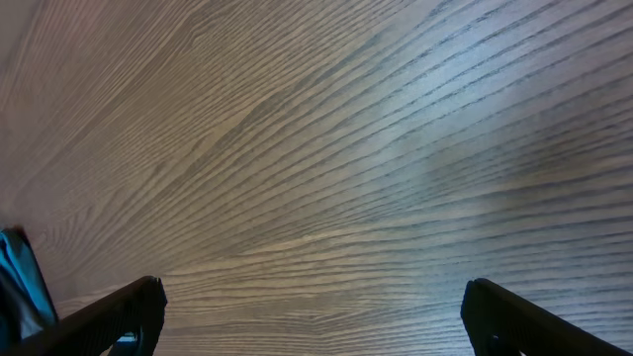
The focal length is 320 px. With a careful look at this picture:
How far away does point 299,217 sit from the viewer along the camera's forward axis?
0.909 ft

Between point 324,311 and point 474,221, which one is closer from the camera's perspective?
point 474,221

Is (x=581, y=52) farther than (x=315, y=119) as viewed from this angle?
No

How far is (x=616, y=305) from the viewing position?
18.3 centimetres

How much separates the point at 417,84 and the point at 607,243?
141mm

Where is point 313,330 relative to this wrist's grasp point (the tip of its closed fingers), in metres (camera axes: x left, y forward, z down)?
(0.000, 0.201, 0.108)

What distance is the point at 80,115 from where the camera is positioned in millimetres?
410

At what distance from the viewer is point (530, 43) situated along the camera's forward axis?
17.7 centimetres

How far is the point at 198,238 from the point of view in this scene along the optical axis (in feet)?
1.140

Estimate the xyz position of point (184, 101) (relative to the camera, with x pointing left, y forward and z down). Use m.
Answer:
(0.127, 0.315, -0.074)

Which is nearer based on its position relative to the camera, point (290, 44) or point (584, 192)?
point (584, 192)

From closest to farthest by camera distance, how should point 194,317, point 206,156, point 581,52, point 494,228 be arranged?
point 581,52
point 494,228
point 206,156
point 194,317

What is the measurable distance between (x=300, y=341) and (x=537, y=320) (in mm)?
280

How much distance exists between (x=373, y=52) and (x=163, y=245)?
321mm

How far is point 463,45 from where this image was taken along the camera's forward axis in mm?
192

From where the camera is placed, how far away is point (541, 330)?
63 mm

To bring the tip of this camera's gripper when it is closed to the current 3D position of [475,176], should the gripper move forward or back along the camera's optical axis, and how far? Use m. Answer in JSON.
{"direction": "forward", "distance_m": 0.109}

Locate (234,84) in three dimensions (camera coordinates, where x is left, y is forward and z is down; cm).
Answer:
(6.9, 28.1, -8.1)

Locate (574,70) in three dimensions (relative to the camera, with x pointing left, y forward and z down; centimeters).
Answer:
(-13.9, 17.0, -5.7)

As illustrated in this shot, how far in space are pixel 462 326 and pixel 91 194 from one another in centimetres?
47.1

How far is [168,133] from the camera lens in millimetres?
335

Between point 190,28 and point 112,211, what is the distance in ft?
0.886

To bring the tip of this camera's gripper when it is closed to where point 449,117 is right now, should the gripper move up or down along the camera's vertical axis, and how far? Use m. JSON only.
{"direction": "up", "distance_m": 0.073}

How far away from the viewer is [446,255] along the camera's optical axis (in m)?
0.223

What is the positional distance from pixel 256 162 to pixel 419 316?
0.183 metres

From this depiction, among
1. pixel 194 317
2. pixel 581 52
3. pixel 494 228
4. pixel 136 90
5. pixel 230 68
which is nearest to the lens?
pixel 581 52

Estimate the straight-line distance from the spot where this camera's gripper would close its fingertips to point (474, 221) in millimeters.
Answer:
156
